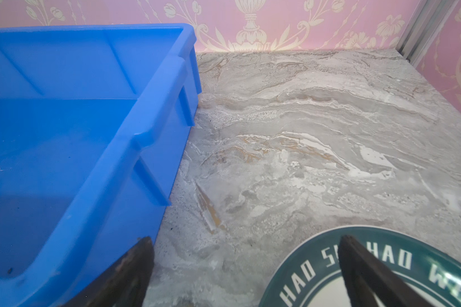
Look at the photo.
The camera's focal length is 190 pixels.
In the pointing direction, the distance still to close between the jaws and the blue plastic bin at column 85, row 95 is 0.224 meters.
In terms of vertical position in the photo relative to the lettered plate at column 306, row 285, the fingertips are further up.
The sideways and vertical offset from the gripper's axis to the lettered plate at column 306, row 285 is 0.044 meters right and 0.059 meters down.
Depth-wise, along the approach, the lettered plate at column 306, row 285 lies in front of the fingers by 0.013 meters.
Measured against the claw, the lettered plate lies right.
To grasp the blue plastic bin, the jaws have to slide left.
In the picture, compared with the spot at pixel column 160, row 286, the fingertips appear higher.
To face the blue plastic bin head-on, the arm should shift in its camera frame up.
